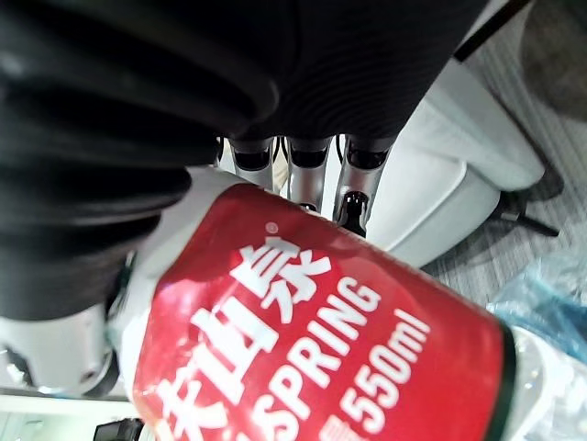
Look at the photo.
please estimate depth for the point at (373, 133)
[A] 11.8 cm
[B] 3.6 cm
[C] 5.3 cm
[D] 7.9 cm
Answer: D
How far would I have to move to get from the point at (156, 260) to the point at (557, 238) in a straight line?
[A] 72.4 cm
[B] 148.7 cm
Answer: A
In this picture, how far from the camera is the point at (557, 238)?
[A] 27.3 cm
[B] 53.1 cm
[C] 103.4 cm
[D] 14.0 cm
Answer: B
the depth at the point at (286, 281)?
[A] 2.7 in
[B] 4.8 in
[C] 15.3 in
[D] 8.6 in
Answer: A
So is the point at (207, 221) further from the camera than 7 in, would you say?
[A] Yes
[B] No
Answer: B
